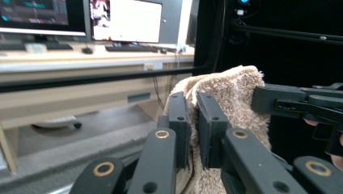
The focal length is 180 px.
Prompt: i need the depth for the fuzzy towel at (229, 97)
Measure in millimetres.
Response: I'd say 147mm.

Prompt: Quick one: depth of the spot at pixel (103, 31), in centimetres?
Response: It's roughly 142.4cm from the lens.

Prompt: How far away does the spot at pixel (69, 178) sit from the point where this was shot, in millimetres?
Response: That's 1140mm.

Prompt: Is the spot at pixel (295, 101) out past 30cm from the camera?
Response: no

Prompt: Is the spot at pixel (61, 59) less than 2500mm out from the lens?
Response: yes

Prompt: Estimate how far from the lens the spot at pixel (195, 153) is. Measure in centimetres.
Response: Its depth is about 9.0cm.

